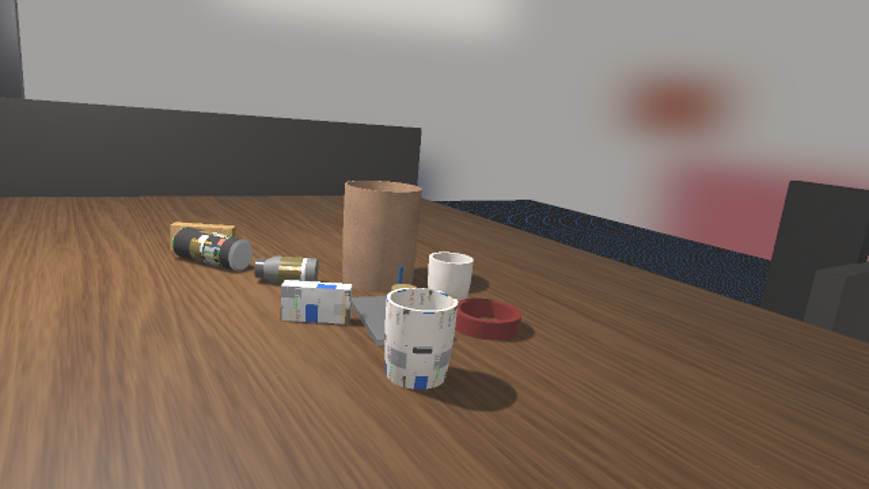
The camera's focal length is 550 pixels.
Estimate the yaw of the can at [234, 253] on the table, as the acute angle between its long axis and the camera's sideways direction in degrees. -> Approximately 25°.
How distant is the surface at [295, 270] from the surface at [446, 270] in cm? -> Approximately 23.8cm.
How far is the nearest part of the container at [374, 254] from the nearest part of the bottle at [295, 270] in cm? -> Approximately 3.8cm.
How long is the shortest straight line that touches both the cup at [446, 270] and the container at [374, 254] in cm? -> Approximately 5.7cm.
